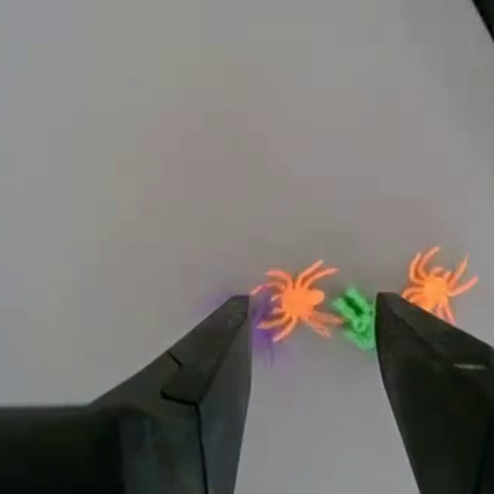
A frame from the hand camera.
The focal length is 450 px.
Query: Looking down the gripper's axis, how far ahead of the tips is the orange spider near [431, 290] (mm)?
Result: 55
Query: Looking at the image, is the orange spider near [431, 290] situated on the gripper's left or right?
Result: right
